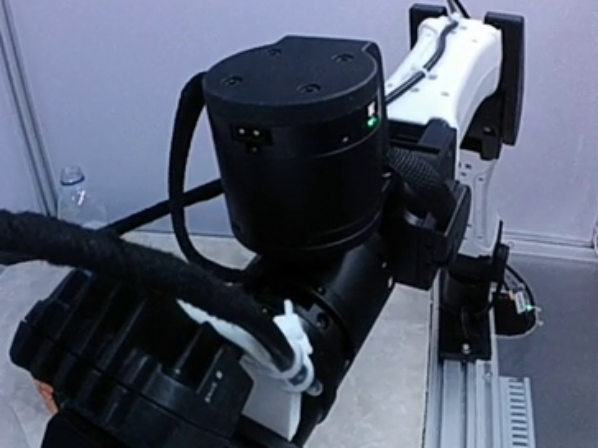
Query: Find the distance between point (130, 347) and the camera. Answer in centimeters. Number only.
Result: 9.3
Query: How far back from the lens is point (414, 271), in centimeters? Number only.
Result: 25.1
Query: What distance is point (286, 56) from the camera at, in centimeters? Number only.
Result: 18.8
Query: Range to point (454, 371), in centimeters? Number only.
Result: 68.3
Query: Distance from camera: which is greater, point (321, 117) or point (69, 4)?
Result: point (69, 4)
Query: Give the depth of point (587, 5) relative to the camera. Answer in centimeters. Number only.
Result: 72.2
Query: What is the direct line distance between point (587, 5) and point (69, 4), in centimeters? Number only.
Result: 79.8
